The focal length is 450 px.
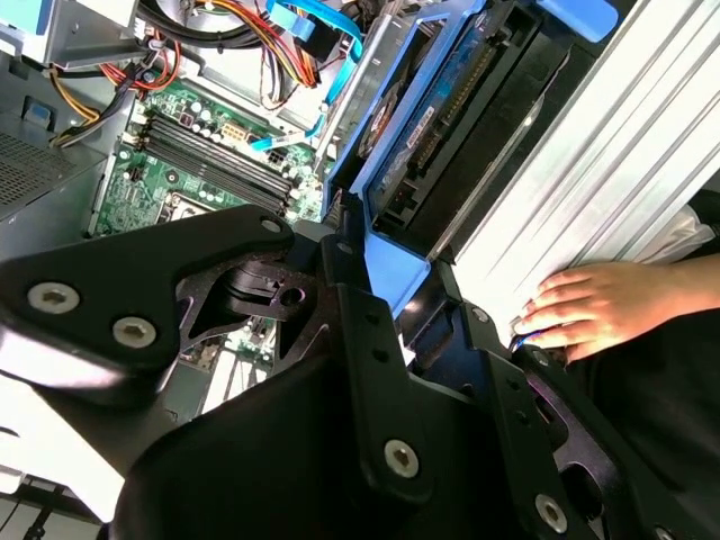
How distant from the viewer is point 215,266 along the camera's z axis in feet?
0.29

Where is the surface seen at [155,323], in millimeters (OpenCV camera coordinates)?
(-31, 9, 68)

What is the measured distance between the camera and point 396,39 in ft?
0.79

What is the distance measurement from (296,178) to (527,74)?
31.1 centimetres

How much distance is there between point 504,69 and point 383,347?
8.3cm

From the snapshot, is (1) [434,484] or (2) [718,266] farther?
(2) [718,266]

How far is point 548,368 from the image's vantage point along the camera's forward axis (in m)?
0.12

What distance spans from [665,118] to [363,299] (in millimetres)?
459

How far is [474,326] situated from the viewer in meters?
0.12

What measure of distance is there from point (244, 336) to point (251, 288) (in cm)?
40.7

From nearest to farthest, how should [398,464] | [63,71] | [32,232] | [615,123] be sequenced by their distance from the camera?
1. [398,464]
2. [32,232]
3. [63,71]
4. [615,123]

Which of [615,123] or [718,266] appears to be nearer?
[615,123]

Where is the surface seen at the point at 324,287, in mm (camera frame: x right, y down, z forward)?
(-8, 4, 100)

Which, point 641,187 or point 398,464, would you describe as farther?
point 641,187

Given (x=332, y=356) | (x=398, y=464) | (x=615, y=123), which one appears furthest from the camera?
(x=615, y=123)

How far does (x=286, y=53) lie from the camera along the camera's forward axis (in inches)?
12.14

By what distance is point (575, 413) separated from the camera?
4.04 inches

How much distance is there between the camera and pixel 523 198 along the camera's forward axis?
45.2cm

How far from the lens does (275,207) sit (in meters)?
0.42

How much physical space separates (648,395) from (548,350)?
33.5 centimetres

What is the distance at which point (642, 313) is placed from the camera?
1.526ft

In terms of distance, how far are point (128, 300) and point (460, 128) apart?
0.316ft

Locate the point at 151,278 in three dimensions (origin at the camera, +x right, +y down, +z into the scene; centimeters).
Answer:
(-3.5, 0.2, 7.5)
